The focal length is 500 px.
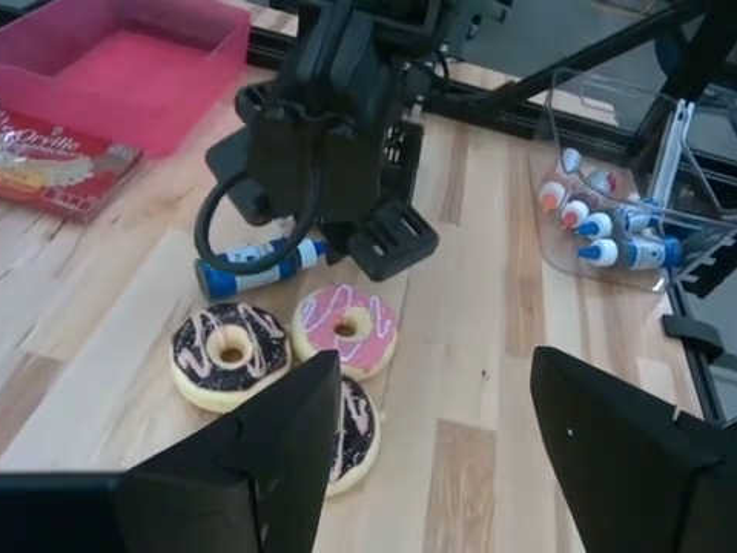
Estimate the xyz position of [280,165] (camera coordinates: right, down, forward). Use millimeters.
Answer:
(-40, -51, 229)

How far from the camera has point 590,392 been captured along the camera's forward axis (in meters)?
0.079

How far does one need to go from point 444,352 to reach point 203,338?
0.190 metres

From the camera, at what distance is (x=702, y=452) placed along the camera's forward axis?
60mm

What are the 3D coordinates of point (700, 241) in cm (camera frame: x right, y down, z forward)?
(33.6, -3.5, 47.9)

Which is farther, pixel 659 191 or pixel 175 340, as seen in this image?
pixel 659 191

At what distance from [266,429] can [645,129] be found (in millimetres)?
718

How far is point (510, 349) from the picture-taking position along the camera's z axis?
42.7 cm

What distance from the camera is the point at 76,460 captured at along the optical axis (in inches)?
12.45

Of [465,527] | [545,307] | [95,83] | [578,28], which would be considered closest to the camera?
[465,527]

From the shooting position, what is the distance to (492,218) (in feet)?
1.791

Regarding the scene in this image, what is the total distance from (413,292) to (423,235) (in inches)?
5.34

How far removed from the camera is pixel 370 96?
0.218m

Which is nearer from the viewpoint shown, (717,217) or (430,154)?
(717,217)

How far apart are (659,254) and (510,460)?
0.293 metres

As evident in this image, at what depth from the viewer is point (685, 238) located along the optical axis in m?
0.496

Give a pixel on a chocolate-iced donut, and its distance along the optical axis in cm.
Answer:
[231,346], 36.2 cm

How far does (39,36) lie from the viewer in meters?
0.549
